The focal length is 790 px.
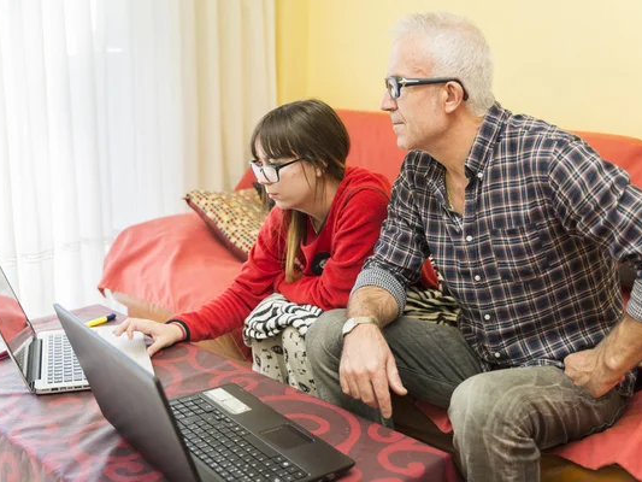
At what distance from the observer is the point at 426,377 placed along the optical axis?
165 centimetres

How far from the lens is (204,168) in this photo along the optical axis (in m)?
3.15

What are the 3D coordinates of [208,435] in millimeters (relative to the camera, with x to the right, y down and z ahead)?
(-182, 316, 1279)

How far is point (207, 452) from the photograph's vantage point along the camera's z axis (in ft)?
4.02

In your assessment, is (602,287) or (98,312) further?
(98,312)

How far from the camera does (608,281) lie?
1558 millimetres

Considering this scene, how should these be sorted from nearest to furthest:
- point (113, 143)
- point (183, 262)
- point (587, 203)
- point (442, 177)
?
point (587, 203) < point (442, 177) < point (183, 262) < point (113, 143)

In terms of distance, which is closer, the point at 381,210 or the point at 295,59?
the point at 381,210

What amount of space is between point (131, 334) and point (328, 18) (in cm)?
188

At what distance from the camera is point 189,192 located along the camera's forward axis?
2833 millimetres

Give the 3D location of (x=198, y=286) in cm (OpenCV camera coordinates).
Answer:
(-36, 13, 231)

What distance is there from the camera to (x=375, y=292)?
1.69 meters

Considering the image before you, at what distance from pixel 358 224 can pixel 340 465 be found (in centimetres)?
76

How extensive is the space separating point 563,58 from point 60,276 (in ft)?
6.13

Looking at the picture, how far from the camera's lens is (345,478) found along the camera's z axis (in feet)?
3.85

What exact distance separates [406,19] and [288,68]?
175cm

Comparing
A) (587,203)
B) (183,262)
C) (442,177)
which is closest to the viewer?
(587,203)

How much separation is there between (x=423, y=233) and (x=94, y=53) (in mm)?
1599

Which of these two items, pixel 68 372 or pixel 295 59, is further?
pixel 295 59

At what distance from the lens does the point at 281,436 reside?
1.27 metres

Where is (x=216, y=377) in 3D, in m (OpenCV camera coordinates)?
(-0.20, 0.27, 1.54)

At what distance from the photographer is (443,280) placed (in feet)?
5.48

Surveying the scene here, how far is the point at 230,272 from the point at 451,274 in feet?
3.10
